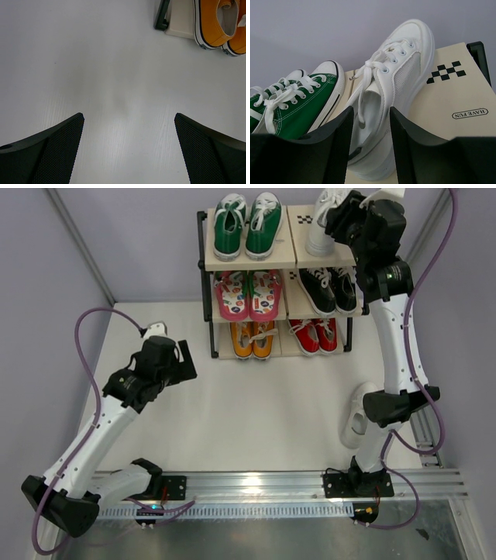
Prompt: In the left-right direction, how far is the orange sneakers at <225, 23> from the fingers?
A) right 7.6 inches
B) left 7.6 inches
Response: A)

Prompt: How far from the camera would you say the orange sneakers at <225, 23> is?
A) 6.2 inches
B) 3.0 inches
C) 12.9 inches
D) 26.5 inches
Response: C)

